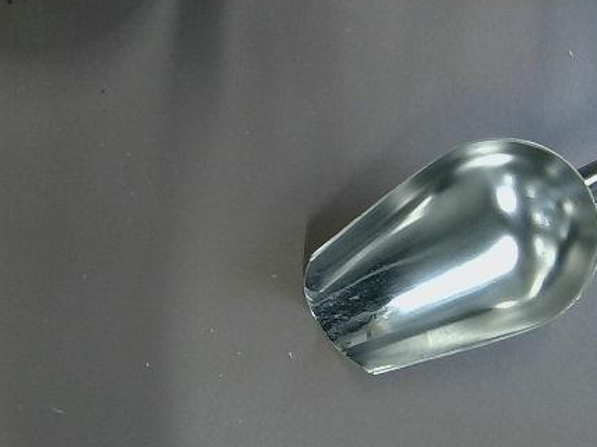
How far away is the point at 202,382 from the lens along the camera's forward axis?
37.4cm

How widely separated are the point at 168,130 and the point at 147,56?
4.5 cm

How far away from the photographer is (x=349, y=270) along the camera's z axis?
1.177ft

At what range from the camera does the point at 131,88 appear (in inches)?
14.54

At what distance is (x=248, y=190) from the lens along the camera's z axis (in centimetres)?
37.4

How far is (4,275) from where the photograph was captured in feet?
1.199

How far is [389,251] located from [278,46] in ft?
0.446

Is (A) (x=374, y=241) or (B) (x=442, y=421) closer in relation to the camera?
(A) (x=374, y=241)

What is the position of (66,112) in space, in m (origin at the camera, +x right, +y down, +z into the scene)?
(-0.133, -0.064, 0.367)

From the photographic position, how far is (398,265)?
357mm

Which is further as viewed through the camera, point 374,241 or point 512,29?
point 512,29

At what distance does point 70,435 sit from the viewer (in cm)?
36.8

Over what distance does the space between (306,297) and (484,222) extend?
0.358 ft

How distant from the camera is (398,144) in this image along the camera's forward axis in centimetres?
37.9

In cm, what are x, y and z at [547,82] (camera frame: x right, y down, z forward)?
(15.0, -8.5, 38.4)

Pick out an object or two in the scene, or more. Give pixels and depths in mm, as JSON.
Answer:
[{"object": "metal scoop", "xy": [459, 255], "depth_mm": 356}]

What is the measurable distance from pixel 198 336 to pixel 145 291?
0.131 feet
